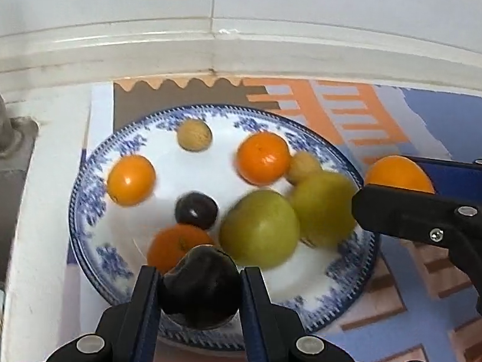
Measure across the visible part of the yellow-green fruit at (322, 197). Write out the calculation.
Physical size: about 4.7 cm
Endpoints: (321, 246), (323, 171)
Apparent size = sqrt((323 - 321)^2 + (246 - 171)^2) = 75 px
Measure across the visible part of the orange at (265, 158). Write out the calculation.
Physical size: about 4.0 cm
Endpoints: (236, 158), (291, 158)
Apparent size = 291 - 236 = 55 px
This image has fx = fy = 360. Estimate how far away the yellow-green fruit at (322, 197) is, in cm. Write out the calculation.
Distance from the camera = focal length * physical size / apparent size = 360 * 4.7 / 75 = 22.6 cm
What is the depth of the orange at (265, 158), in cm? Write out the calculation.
Distance from the camera = focal length * physical size / apparent size = 360 * 4.0 / 55 = 26.2 cm
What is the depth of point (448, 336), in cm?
18.8
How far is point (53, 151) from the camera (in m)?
0.292
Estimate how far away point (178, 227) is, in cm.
20.4
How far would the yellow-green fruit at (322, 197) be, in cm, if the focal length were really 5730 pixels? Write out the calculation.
Distance from the camera = focal length * physical size / apparent size = 5730 * 4.7 / 75 = 359.1 cm
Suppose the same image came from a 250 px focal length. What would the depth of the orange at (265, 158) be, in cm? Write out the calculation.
Distance from the camera = focal length * physical size / apparent size = 250 * 4.0 / 55 = 18.2 cm
